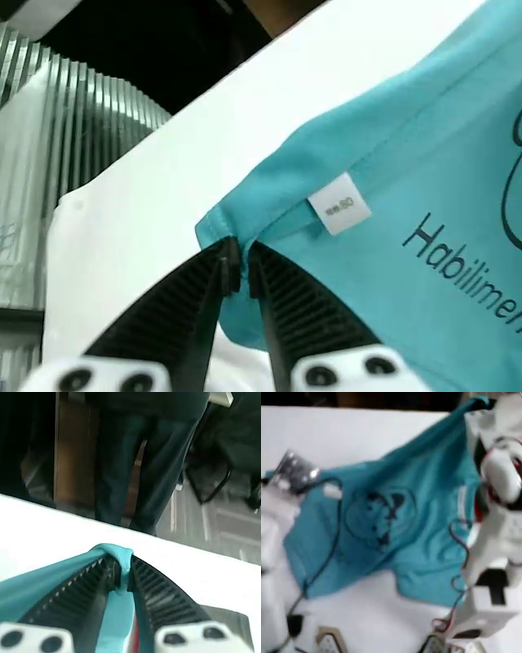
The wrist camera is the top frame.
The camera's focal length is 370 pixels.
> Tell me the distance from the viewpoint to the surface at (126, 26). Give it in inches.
39.9 in.
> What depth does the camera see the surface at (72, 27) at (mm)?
980 mm.
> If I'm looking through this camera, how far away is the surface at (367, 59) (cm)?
36.9 cm.
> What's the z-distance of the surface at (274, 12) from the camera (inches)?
51.0 in.
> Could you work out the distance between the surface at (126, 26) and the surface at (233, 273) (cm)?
107.8 cm.
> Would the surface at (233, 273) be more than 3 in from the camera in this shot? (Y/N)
Y.
